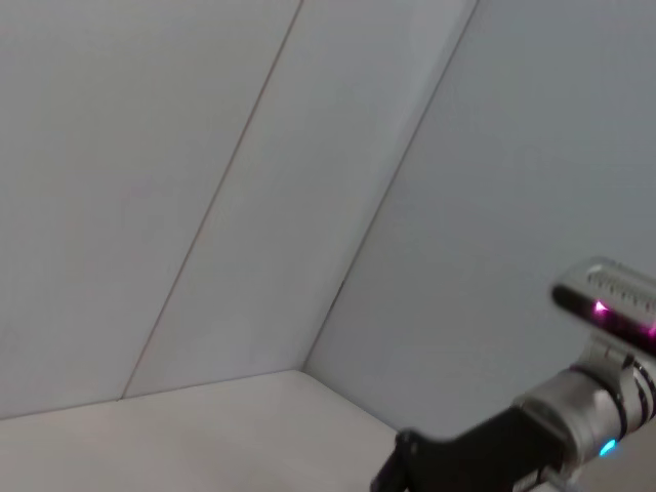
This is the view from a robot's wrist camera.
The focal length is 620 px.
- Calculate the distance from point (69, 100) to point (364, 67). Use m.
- 0.377 m
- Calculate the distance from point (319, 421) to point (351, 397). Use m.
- 0.136 m
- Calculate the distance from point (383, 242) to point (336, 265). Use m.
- 0.079 m
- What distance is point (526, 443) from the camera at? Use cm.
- 42.1 cm
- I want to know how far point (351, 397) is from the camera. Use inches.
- 35.7 in
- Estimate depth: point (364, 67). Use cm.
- 68.9 cm
